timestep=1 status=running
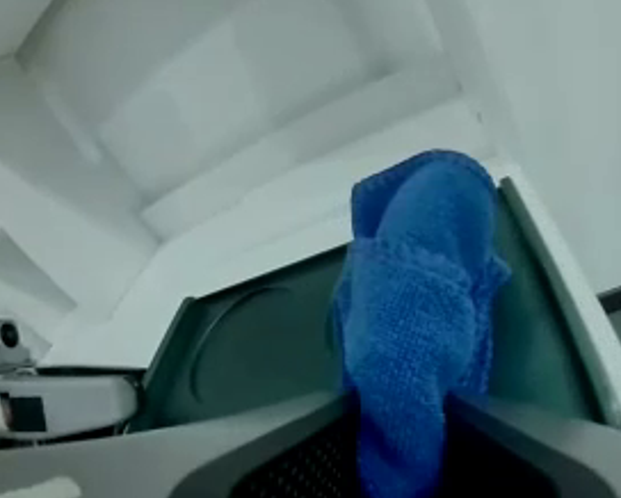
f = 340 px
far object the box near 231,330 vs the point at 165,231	point at 165,231
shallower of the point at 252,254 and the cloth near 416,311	cloth near 416,311
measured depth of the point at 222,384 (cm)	19.6
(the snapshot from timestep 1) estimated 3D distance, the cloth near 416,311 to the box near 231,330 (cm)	16.2
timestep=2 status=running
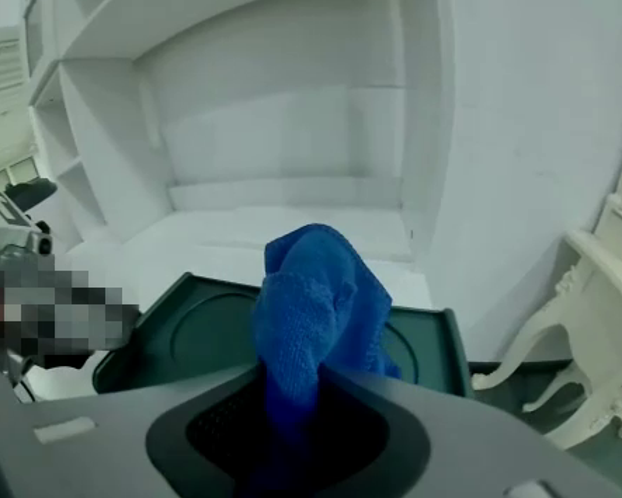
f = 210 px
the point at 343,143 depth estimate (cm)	45.4
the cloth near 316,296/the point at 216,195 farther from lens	point at 216,195
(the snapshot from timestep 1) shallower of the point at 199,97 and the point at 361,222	point at 361,222
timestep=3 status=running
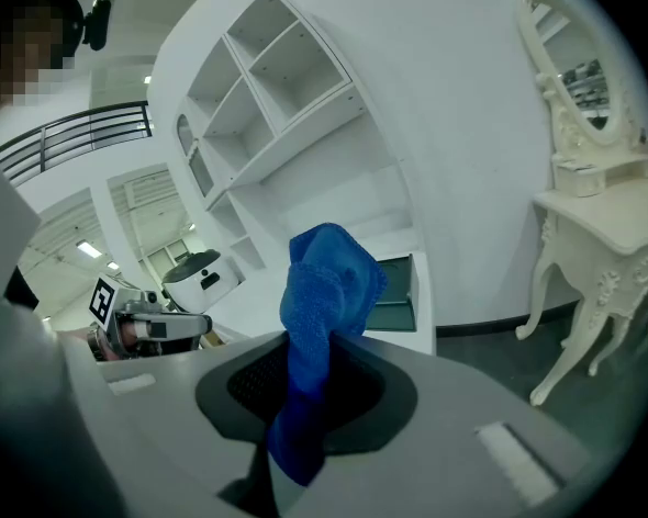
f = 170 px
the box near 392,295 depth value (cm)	26.8
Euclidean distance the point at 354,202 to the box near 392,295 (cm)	56.4
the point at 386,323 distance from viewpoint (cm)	27.8
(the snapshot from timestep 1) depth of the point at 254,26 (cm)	48.6
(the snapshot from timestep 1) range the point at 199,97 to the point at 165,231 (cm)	30.3
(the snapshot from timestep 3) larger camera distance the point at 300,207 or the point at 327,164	point at 300,207
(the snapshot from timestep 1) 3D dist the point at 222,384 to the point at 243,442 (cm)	13.2
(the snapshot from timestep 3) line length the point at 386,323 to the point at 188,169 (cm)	122.8
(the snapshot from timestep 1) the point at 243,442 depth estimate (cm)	7.3
